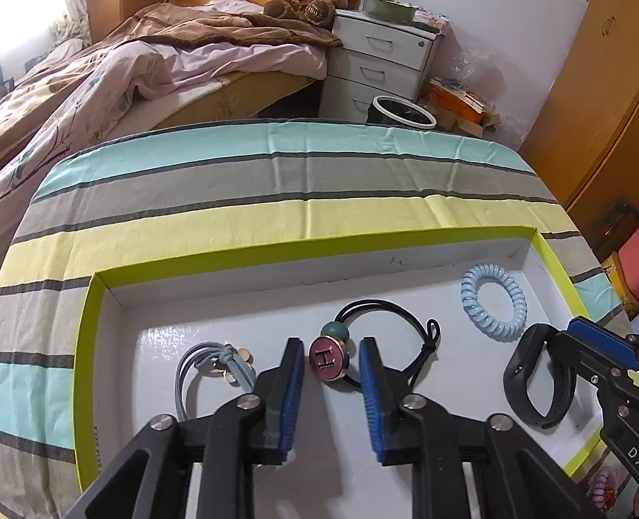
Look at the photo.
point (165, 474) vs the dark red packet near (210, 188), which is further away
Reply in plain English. There isn't a dark red packet in this view.
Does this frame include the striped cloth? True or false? True.
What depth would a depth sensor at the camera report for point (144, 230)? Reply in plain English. From the viewpoint of this photo, point (144, 230) is 16.7 cm away.
